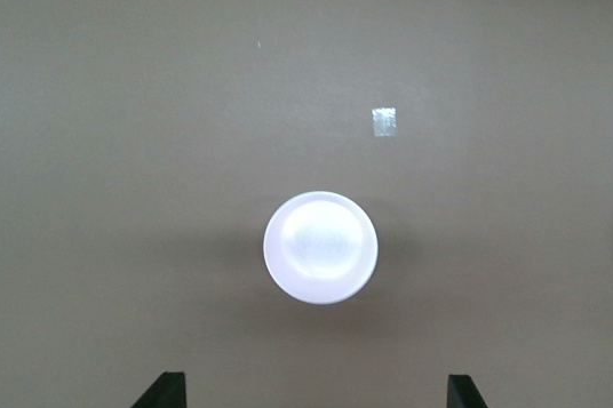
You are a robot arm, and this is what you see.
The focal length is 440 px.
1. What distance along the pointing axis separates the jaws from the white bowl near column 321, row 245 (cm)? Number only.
34.7
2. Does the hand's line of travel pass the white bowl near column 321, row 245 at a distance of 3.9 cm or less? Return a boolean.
true
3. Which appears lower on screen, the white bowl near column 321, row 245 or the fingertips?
the fingertips
